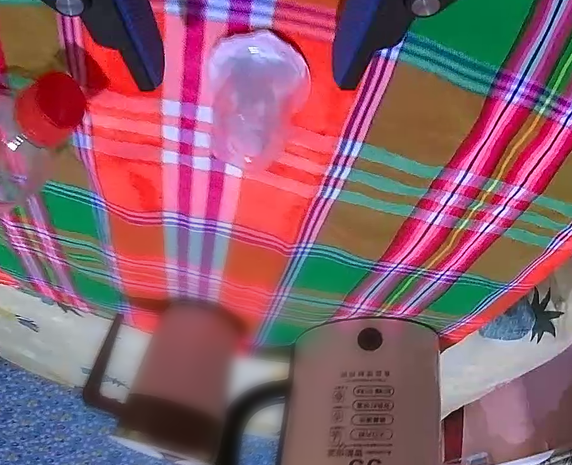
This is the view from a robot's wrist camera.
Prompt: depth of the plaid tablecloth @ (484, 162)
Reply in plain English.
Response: I'd estimate 6.8 inches.

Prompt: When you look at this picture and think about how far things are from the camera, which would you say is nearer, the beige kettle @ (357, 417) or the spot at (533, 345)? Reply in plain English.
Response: The beige kettle @ (357, 417) is closer.

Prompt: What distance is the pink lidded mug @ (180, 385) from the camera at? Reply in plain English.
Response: 11.0 inches from the camera.

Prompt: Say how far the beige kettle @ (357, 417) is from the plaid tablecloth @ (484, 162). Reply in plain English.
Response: About 7.9 inches, straight-line.

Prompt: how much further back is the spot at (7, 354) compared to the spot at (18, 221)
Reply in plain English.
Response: 34.5 inches behind.

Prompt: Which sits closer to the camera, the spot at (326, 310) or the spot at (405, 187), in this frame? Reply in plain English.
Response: That would be the spot at (405, 187).

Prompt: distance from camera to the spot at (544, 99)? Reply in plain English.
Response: Approximately 5.5 inches.

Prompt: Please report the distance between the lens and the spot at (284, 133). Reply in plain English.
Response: Depth: 6.7 inches.

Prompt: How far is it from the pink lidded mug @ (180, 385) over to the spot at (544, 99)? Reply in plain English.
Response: Just about 11.7 inches.

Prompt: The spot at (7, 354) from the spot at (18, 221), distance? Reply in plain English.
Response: Roughly 50.5 inches.

